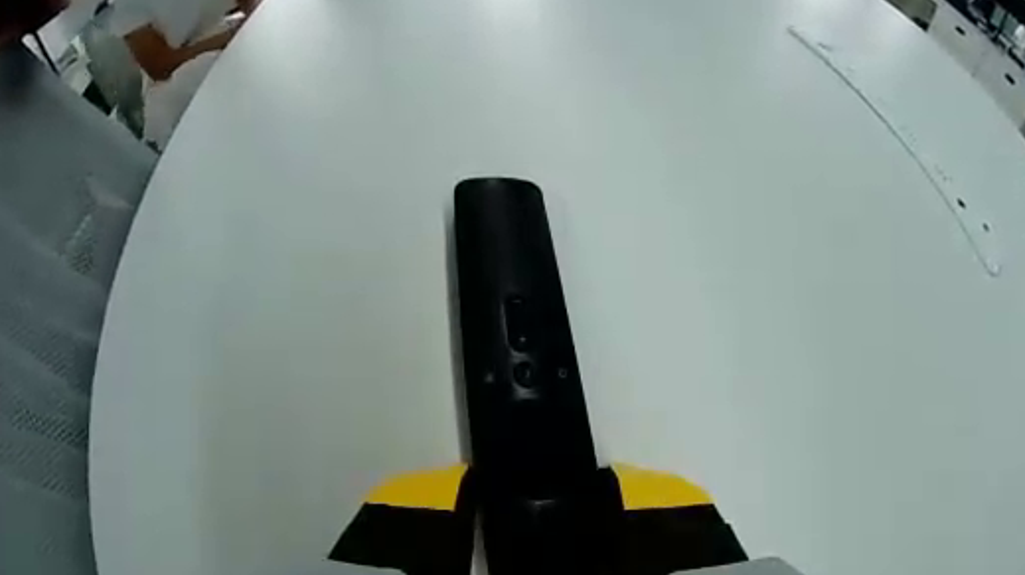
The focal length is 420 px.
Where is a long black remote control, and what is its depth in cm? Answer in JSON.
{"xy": [536, 473], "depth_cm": 10.6}
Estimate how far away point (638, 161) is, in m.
0.191
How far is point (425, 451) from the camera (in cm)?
12.5
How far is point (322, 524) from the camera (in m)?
0.110
